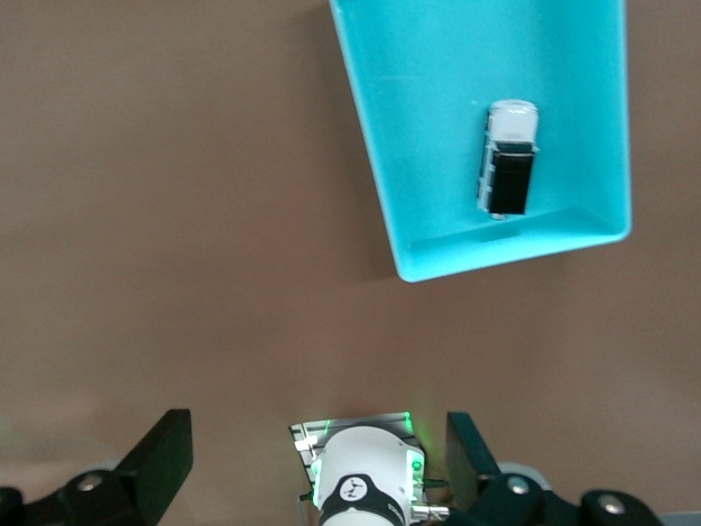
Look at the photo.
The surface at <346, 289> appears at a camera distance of 60.7 cm.
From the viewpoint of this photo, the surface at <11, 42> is 51.9 cm away.
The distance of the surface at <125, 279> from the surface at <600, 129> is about 63.9 cm.
